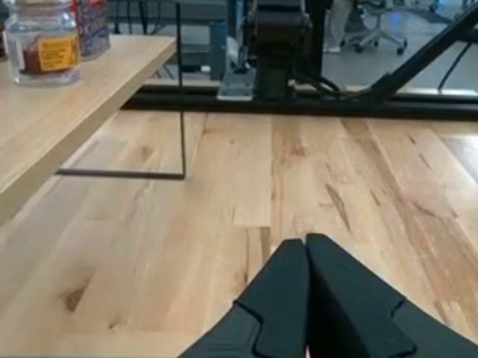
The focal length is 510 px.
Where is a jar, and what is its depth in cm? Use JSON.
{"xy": [43, 40], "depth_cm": 30.5}
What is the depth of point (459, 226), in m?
0.497
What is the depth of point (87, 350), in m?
0.331
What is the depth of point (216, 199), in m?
0.535
